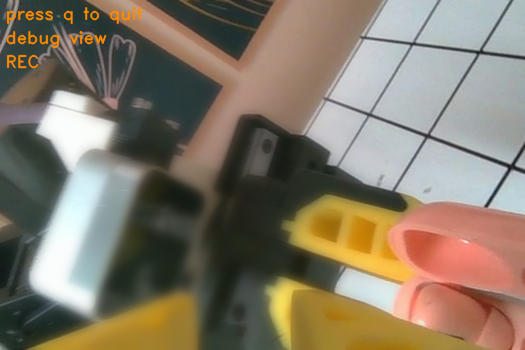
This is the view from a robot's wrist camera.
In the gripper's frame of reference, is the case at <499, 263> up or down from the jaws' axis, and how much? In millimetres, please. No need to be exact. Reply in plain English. About 4 millimetres up.
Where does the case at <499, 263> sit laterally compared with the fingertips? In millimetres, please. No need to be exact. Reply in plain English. Just about 56 millimetres to the right.
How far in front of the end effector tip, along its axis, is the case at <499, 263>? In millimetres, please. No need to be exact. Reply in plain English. About 10 millimetres.
